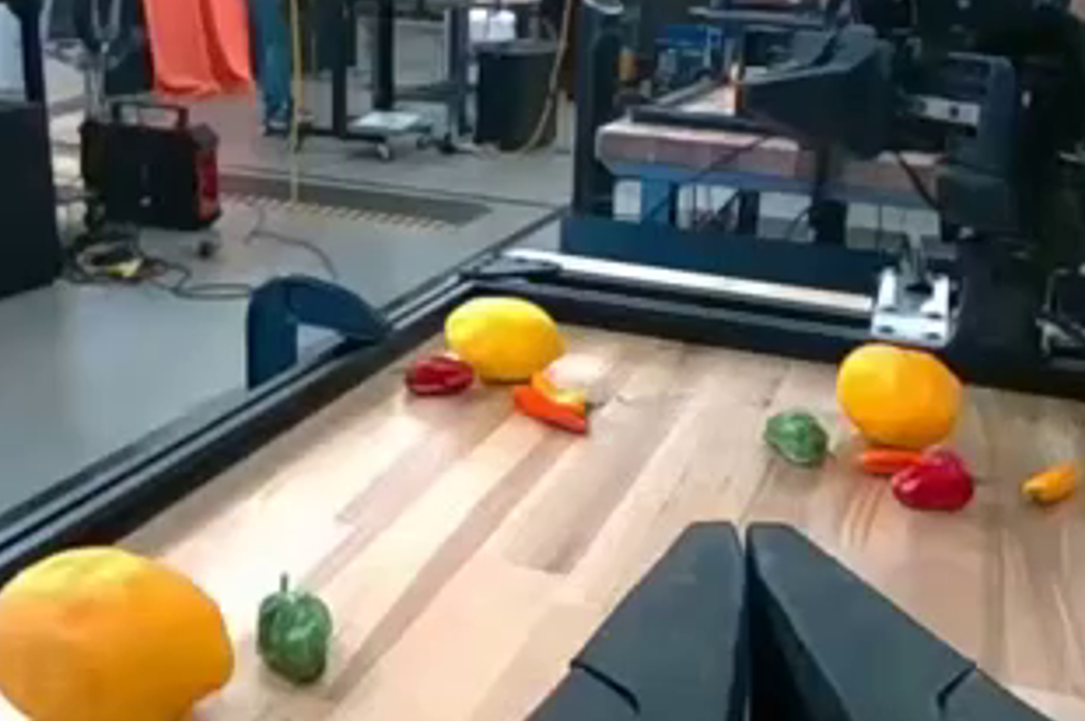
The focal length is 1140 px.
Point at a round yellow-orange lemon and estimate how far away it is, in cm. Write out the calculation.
Pixel: (106, 652)
Edges: (28, 567), (179, 718)
Size in pixels = sqrt((179 - 28)**2 + (718 - 567)**2) = 214 px
Physical size ~ 6.6 cm
Distance = focal length * physical size / size in pixels = 1140 * 6.6 / 214 = 35.2 cm
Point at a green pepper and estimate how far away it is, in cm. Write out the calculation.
Pixel: (295, 614)
Edges: (271, 668), (319, 599)
Size in pixels = sqrt((319 - 271)**2 + (668 - 599)**2) = 84 px
Physical size ~ 2.8 cm
Distance = focal length * physical size / size in pixels = 1140 * 2.8 / 84 = 38.0 cm
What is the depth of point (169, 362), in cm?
317.2
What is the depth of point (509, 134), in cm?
581.3
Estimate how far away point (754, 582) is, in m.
0.089
